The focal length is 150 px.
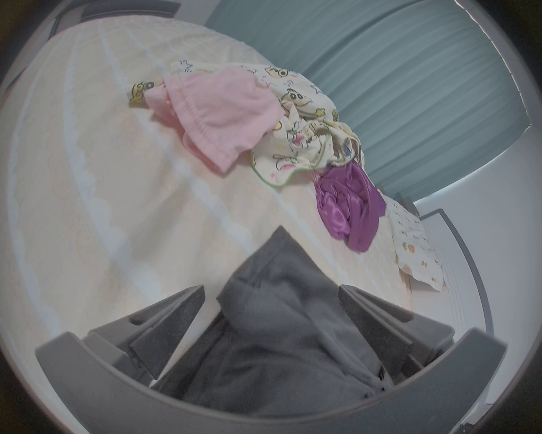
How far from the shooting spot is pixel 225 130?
0.423 ft

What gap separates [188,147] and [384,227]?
0.80 m

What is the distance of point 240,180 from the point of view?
6.13 inches

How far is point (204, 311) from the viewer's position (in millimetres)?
88

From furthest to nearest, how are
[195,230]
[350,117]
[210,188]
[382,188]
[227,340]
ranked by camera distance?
[382,188]
[350,117]
[210,188]
[195,230]
[227,340]

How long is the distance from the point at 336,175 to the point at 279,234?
17.4 centimetres

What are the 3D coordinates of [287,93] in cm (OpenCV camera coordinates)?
(2.6, -18.9, 18.3)

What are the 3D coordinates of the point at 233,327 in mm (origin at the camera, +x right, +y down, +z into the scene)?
(-26, 76, 85)

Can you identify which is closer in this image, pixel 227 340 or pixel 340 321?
pixel 227 340

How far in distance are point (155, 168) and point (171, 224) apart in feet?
0.17

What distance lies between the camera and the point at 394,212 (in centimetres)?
77.9

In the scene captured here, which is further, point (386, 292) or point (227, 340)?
point (386, 292)

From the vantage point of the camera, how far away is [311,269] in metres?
0.15

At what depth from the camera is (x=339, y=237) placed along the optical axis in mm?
239

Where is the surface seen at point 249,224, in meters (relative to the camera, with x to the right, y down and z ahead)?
(-0.021, 0.007, 0.142)

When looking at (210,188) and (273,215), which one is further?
(273,215)

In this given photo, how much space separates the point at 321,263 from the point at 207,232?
0.495 feet

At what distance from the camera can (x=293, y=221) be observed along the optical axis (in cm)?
18.4

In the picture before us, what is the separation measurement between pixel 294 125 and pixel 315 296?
0.645ft

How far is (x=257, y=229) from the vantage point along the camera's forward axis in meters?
0.14

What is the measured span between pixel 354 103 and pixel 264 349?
5.122 ft

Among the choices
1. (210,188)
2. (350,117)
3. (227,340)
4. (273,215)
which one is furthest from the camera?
(350,117)

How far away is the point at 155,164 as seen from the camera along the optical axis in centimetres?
10.1
